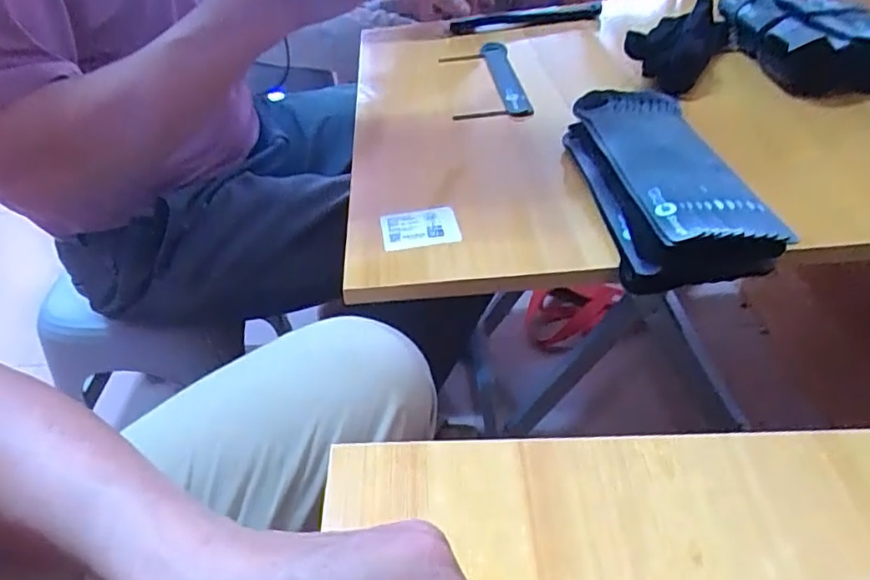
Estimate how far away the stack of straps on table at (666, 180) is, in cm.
46.8
